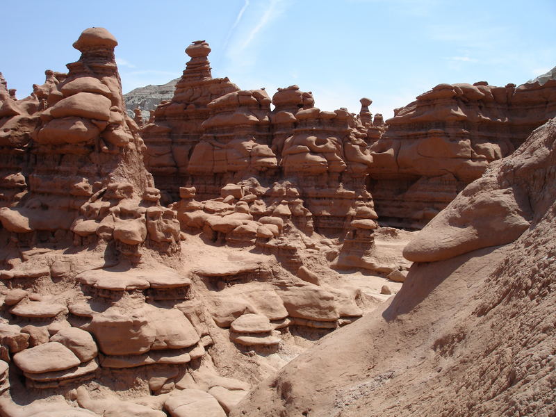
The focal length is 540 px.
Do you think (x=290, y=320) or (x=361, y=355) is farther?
(x=290, y=320)

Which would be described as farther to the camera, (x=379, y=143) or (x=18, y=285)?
(x=379, y=143)

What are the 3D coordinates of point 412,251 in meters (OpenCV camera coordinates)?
(1.24, 0.40, 4.99)

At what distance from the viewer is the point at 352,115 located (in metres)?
19.7

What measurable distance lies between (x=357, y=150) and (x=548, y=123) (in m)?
13.2

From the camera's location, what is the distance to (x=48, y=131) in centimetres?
1032

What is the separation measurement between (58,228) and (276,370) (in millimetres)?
4887

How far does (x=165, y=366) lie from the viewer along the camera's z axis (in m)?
7.51

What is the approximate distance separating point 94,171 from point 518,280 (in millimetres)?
8786

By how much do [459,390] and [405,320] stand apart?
4.90ft

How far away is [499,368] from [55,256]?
25.7 feet

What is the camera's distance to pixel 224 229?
467 inches

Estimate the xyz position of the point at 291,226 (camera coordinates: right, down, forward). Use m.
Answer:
(0.40, 0.54, 15.82)

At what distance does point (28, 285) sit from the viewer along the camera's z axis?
8.58 meters

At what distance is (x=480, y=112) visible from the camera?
21.0 metres

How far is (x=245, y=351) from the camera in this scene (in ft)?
28.3

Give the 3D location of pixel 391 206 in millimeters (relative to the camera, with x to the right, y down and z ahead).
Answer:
(4688, -72, 22344)

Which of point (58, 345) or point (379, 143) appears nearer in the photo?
point (58, 345)

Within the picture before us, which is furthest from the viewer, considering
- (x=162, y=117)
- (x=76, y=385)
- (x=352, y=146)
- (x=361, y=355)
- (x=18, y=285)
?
(x=162, y=117)

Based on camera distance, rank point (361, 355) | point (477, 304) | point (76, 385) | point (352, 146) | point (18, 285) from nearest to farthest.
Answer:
1. point (477, 304)
2. point (361, 355)
3. point (76, 385)
4. point (18, 285)
5. point (352, 146)

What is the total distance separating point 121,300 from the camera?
770cm

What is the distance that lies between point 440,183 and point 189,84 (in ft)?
35.0

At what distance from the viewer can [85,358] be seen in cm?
696
